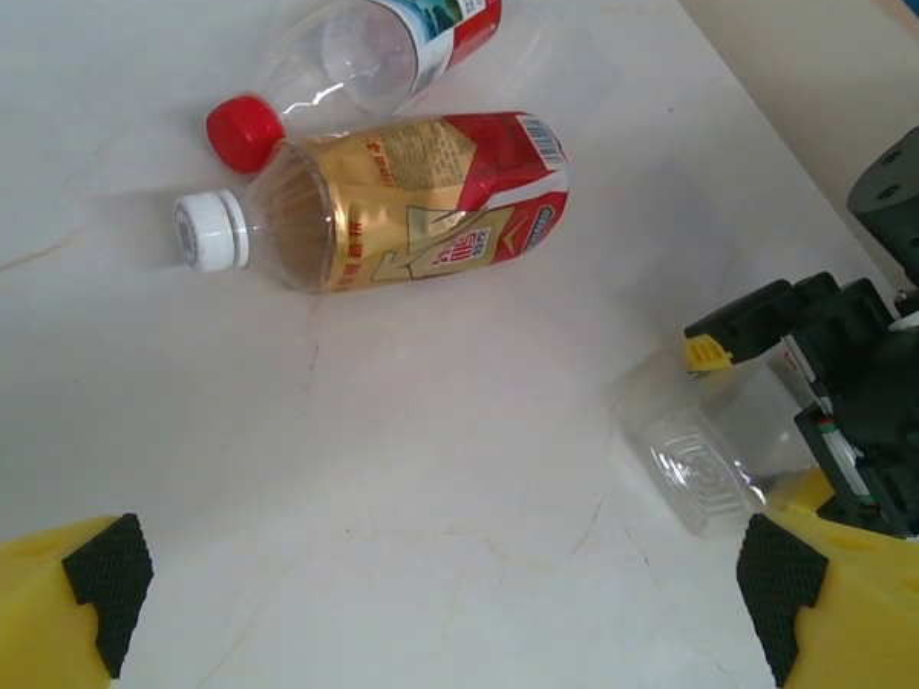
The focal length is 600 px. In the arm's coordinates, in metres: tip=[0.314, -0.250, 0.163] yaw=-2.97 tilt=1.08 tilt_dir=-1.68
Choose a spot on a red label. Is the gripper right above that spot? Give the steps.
Red label: pixel (475, 0)
Going straight down, the gripper lands at: (249, 627)
Offset right in the picture ≈ 0.061 m
Offset up in the picture ≈ 0.306 m
Picture right, in the arm's axes = (cos(yaw), sin(yaw)) = (cos(-2.97), sin(-2.97)) = (-0.985, -0.171)
Picture up, in the arm's axes = (-sin(yaw), cos(yaw)) = (0.171, -0.985)
Move = offset right · picture right + offset up · picture up = 0.061 · (-0.985, -0.171) + 0.306 · (0.171, -0.985) = (-0.008, -0.312) m
Target = tip + move = (0.314, -0.250) + (-0.008, -0.312) = (0.306, -0.562) m
Distance to move = √((-0.008)² + (-0.312)²) = 0.312 m
Lined up (within 0.02 m)? 0.312 ≥ 0.02, so no
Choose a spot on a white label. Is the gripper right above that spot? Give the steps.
White label: pixel (840, 447)
Going straight down, the gripper lands at: (249, 627)
Offset right in the picture ≈ 0.224 m
Offset up in the picture ≈ 0.070 m
Picture right, in the arm's axes = (cos(yaw), sin(yaw)) = (cos(-2.97), sin(-2.97)) = (-0.985, -0.171)
Picture up, in the arm's axes = (-sin(yaw), cos(yaw)) = (0.171, -0.985)
Move = offset right · picture right + offset up · picture up = 0.224 · (-0.985, -0.171) + 0.070 · (0.171, -0.985) = (-0.209, -0.107) m
Target = tip + move = (0.314, -0.250) + (-0.209, -0.107) = (0.105, -0.357) m
Distance to move = √((-0.209)² + (-0.107)²) = 0.235 m
Lined up (within 0.02 m)? 0.235 ≥ 0.02, so no
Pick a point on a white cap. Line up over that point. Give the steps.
White cap: pixel (210, 233)
Going straight down, the gripper lands at: (249, 627)
Offset right in the picture ≈ -0.042 m
Offset up in the picture ≈ 0.122 m
Picture right, in the arm's axes = (cos(yaw), sin(yaw)) = (cos(-2.97), sin(-2.97)) = (-0.985, -0.171)
Picture up, in the arm's axes = (-sin(yaw), cos(yaw)) = (0.171, -0.985)
Move = offset right · picture right + offset up · picture up = -0.042 · (-0.985, -0.171) + 0.122 · (0.171, -0.985) = (0.062, -0.113) m
Target = tip + move = (0.314, -0.250) + (0.062, -0.113) = (0.376, -0.363) m
Distance to move = √(0.062² + (-0.113)²) = 0.129 m
Lined up to begin with (within 0.02 m)? 0.129 ≥ 0.02, so no
